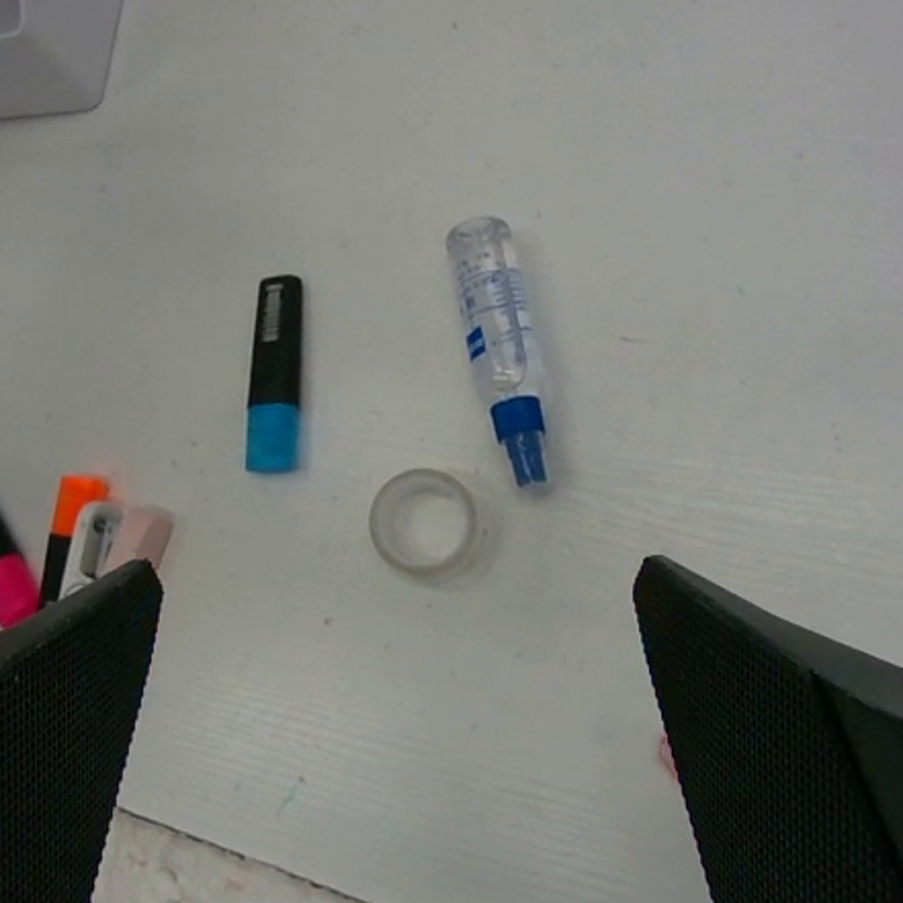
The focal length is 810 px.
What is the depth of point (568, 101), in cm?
41.0
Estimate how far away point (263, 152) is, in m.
0.461
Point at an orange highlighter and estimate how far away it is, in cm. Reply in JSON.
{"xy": [76, 490], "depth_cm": 43.1}
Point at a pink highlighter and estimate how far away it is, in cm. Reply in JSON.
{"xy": [1, 568], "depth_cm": 43.3}
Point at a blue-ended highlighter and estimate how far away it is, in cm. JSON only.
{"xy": [277, 332], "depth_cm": 41.5}
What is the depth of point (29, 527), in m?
0.452
